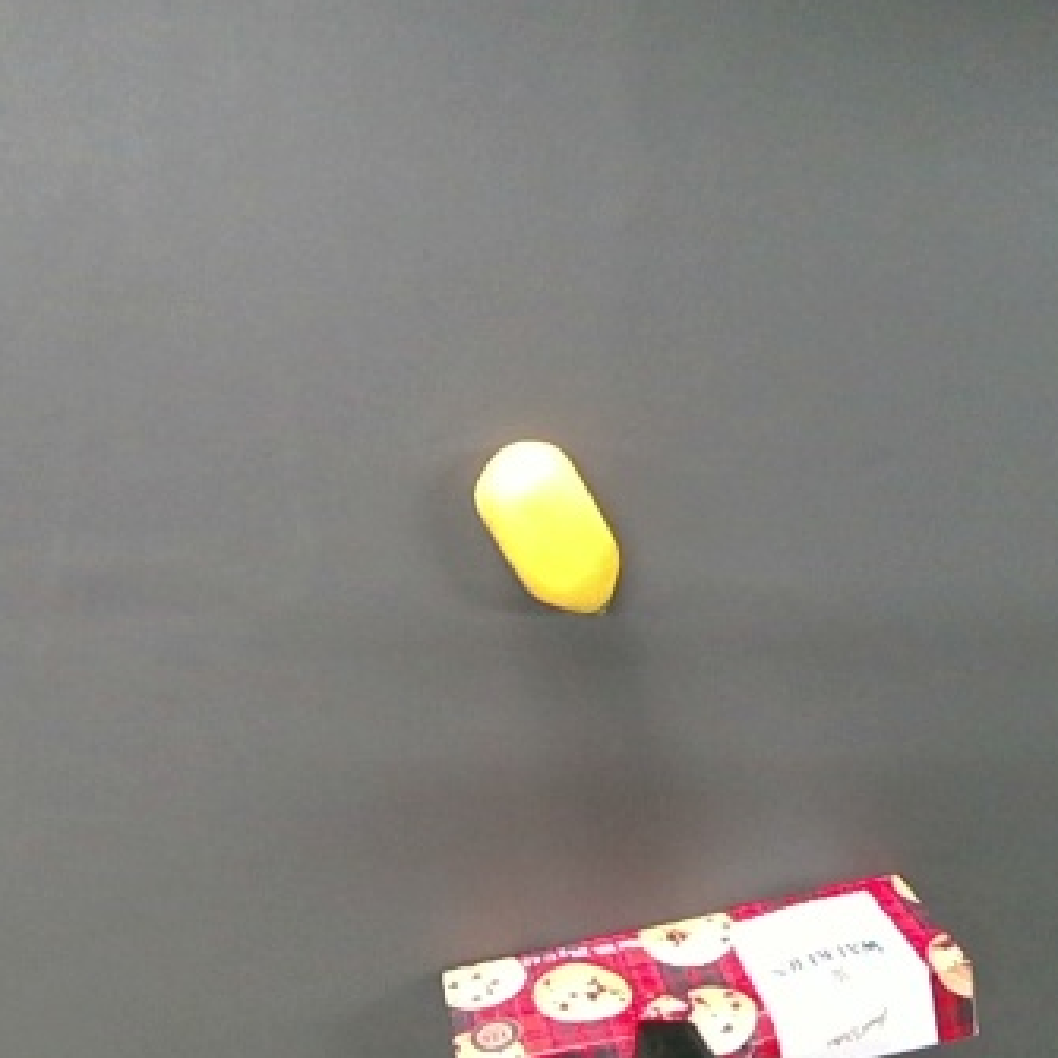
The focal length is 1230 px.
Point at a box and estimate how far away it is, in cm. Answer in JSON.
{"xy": [841, 974], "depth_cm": 56.0}
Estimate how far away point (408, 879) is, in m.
0.622
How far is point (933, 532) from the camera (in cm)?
58.4
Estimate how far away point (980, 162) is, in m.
0.547
